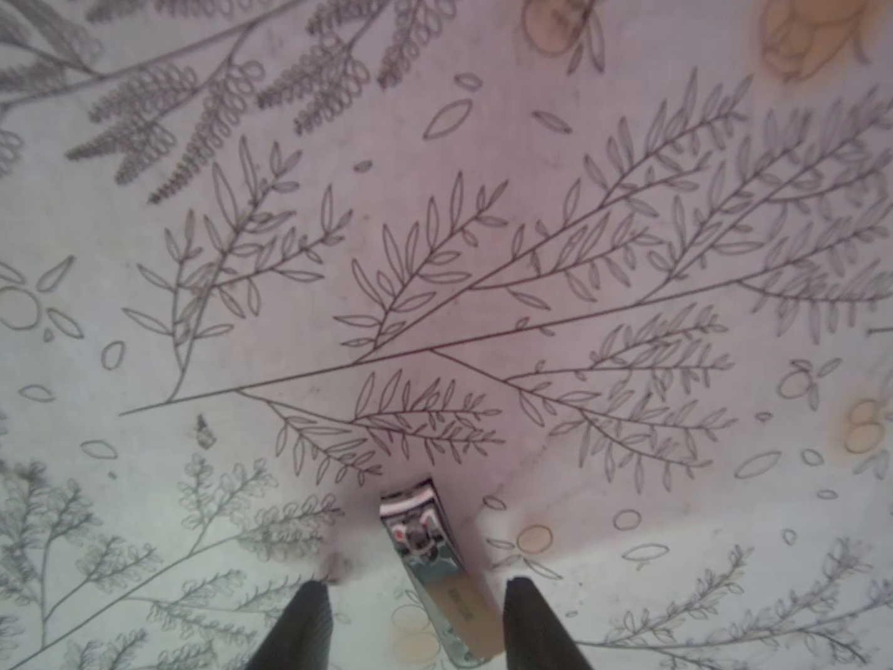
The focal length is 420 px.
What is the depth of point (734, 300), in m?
0.087
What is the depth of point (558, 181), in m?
0.078
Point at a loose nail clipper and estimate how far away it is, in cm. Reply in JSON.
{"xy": [438, 580], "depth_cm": 9.9}
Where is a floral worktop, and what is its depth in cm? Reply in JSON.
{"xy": [471, 292], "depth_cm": 8.4}
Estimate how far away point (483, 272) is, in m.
0.083
